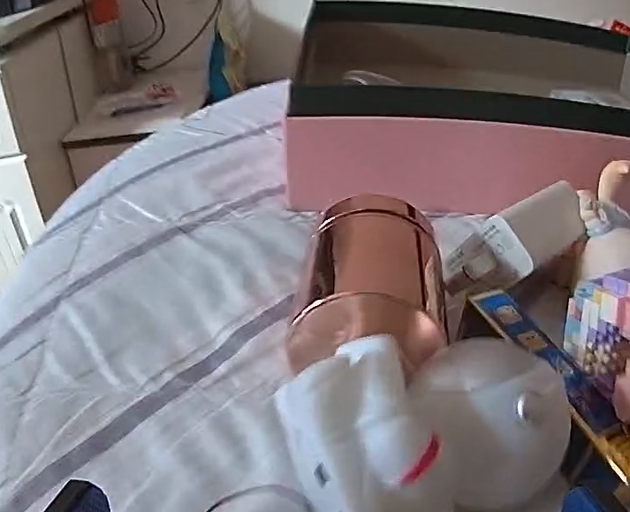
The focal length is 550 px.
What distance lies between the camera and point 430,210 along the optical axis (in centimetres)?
24.9

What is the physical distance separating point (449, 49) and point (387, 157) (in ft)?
0.794

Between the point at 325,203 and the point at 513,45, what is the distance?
0.282 metres

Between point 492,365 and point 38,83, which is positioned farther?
point 38,83

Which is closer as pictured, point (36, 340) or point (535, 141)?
point (36, 340)

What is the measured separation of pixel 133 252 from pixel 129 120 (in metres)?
1.009

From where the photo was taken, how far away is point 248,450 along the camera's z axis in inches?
5.59

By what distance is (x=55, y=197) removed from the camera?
1.090 metres

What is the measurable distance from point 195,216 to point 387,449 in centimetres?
16.9

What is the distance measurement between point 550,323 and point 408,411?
10.1 centimetres

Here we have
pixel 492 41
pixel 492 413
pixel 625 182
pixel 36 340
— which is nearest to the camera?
pixel 492 413

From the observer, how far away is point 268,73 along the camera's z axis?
1.417 m

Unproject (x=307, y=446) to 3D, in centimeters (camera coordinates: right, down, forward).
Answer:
(-0.2, 4.0, 10.9)

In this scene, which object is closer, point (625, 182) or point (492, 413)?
point (492, 413)

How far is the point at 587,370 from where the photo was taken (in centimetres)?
14.0

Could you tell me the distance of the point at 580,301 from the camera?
144 mm

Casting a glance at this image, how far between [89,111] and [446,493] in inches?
51.08

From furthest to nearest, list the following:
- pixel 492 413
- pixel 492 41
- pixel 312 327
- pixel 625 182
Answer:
pixel 492 41, pixel 625 182, pixel 312 327, pixel 492 413

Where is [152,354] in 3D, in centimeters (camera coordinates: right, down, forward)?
(-5.4, 3.1, 17.3)

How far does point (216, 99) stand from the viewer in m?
1.255

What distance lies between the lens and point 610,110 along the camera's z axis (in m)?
0.217

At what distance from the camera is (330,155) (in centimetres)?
23.6

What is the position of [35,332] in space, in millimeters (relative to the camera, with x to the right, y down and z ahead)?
(-104, 26, 182)
